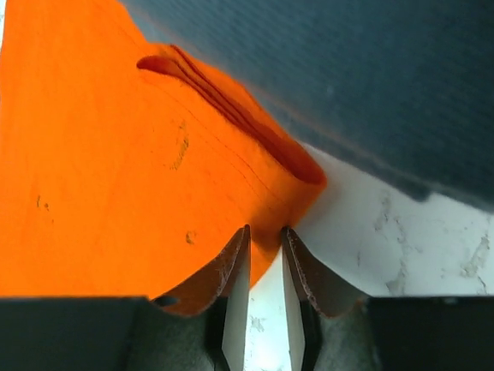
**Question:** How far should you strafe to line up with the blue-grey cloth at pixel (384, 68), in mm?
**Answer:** 41 millimeters right.

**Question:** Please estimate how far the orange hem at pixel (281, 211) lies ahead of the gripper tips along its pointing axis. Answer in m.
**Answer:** 0.006 meters.

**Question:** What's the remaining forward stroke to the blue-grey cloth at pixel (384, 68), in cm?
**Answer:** 2.5 centimeters.

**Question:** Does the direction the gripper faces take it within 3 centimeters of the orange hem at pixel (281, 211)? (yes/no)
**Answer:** Yes.

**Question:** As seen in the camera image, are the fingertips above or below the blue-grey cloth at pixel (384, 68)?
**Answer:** Below.

